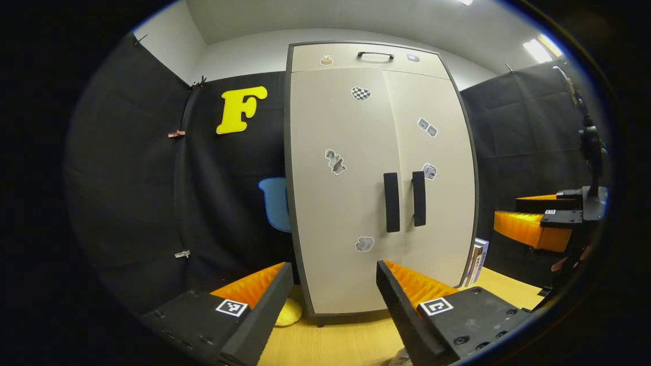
Checking: how far is the spot at pixel x=377, y=128 from the spot at pixel x=272, y=149 (meters)?
Answer: 0.650
Checking: how far is the spot at pixel x=464, y=268 from the beige cabinet at x=340, y=198 (meters)?
Answer: 0.483
Checking: how far is the spot at pixel x=424, y=153 from the spot at pixel x=370, y=217 (meters)?
Answer: 0.228
